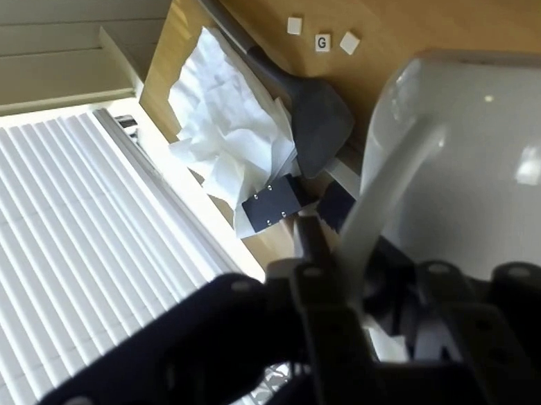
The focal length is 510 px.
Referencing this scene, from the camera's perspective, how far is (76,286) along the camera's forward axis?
68.5 cm

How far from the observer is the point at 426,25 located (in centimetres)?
49.6

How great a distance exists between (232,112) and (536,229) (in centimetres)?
54.1

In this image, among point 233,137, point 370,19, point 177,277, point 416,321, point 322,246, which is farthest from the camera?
point 177,277

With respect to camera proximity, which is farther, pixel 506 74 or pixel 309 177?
pixel 309 177

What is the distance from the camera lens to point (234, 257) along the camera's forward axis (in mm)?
805

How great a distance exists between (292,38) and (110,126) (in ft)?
1.368

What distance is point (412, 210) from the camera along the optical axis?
162mm

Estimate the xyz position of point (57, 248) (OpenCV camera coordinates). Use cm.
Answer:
(-30.2, 6.5, 70.7)

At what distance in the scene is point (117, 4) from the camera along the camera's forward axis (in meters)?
1.111

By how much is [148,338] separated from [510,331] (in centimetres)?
6.9

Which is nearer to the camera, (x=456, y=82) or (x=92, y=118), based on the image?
(x=456, y=82)

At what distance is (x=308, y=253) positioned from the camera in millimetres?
145

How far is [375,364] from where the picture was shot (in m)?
0.091

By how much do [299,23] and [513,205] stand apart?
1.589 feet

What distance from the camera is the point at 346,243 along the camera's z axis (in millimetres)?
142

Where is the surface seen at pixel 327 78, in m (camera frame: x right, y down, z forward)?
(0.065, -0.143, 0.586)

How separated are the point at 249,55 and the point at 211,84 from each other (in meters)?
0.090

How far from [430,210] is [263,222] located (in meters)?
0.530

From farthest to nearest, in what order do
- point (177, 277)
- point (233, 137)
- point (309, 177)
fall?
point (177, 277)
point (233, 137)
point (309, 177)

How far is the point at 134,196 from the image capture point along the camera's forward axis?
818 millimetres

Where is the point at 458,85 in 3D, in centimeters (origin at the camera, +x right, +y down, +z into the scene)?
(5.5, -3.5, 15.3)

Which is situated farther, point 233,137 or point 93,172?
point 93,172
